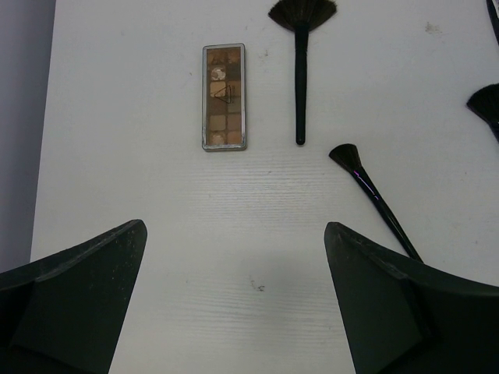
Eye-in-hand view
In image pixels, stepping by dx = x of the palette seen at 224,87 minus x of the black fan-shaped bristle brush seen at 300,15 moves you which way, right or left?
left
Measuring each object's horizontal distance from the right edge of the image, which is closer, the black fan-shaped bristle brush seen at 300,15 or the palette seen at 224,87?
the black fan-shaped bristle brush
